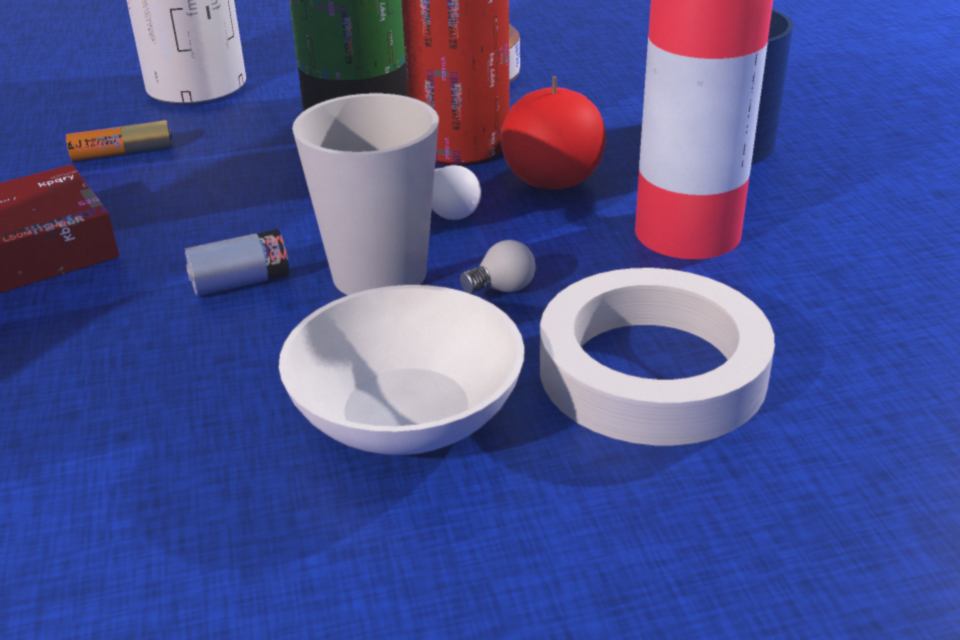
(1) Along the viewing direction, how far away is the spot at column 365, row 225?
(a) 111.7 cm
(b) 235.7 cm
(c) 52.9 cm
Solution: (c)
(2) Along the viewing direction, how far away is the battery seen at column 119, row 140?
(a) 40.5 cm
(b) 70.1 cm
Solution: (b)
(3) Along the viewing direction, how far away is the bulb seen at column 455, row 192?
(a) 60.9 cm
(b) 132.2 cm
Solution: (a)
(4) Along the viewing direction, how far away is the spot at column 58, row 254?
(a) 111.3 cm
(b) 58.2 cm
Solution: (b)
(5) Along the viewing direction, how far away is the spot at column 473, row 96?
(a) 65.8 cm
(b) 41.2 cm
Solution: (a)
(6) Along the viewing direction, how far away is the spot at column 296, row 367?
(a) 47.2 cm
(b) 32.6 cm
Solution: (a)
(7) Which one's nearer, the spot at column 372, row 122 or the spot at column 334, row 77?
(a) the spot at column 372, row 122
(b) the spot at column 334, row 77
Solution: (a)
